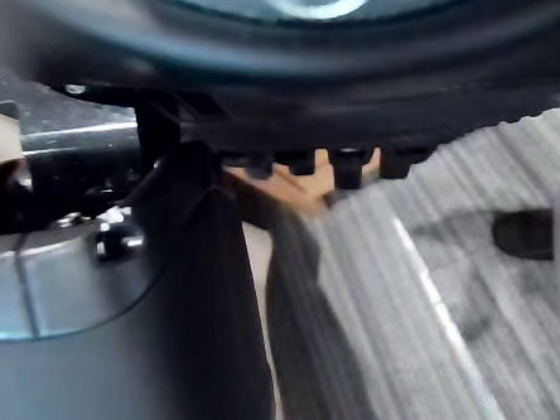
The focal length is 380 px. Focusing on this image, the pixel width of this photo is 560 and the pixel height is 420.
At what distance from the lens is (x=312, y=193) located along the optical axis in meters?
0.714

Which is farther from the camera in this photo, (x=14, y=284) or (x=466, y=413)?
(x=466, y=413)

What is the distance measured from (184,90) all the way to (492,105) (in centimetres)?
5.2

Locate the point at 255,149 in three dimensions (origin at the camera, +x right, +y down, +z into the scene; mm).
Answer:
(-5, -13, 83)

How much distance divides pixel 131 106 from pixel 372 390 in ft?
2.266

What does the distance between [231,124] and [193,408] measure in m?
0.047

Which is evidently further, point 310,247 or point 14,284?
point 310,247

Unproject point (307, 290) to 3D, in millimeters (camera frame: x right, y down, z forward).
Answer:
(50, 147, 705)

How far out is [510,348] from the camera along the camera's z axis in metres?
0.576

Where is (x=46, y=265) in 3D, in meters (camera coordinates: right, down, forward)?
(-0.029, 0.007, 0.048)

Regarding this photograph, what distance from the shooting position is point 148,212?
5.4cm

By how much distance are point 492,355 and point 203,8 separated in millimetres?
675

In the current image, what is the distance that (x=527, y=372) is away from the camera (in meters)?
0.564

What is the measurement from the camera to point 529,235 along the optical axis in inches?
22.49

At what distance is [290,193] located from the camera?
28.61 inches

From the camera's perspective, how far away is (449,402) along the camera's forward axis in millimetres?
601

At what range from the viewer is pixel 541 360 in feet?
1.834

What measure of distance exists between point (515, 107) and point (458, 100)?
1.2cm

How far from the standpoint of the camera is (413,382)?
62.4 cm

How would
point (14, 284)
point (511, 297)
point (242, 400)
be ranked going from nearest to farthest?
point (14, 284), point (242, 400), point (511, 297)

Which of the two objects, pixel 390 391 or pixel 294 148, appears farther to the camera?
pixel 390 391

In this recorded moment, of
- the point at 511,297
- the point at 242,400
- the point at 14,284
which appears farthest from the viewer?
the point at 511,297

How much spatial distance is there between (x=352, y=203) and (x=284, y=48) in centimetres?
65.0
